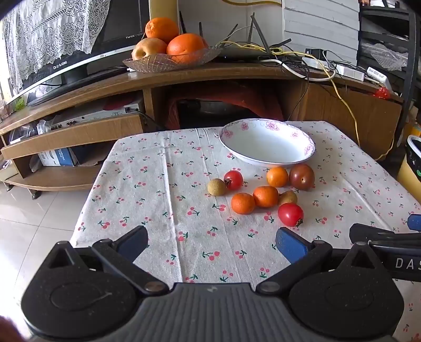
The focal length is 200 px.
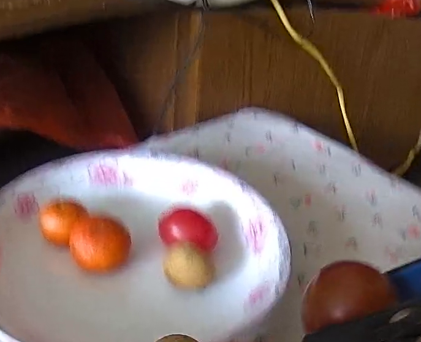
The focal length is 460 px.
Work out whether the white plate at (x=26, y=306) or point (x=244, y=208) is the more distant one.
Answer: Point (x=244, y=208).
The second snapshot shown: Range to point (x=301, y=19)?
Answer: ~17 inches.
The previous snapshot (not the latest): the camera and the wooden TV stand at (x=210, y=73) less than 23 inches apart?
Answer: Yes.
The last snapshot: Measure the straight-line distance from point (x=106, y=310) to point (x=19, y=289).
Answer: ~2 inches.
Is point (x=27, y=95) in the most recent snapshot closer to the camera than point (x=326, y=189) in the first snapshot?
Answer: No.
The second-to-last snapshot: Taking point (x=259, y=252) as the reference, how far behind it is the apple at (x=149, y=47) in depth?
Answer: ~5 inches.
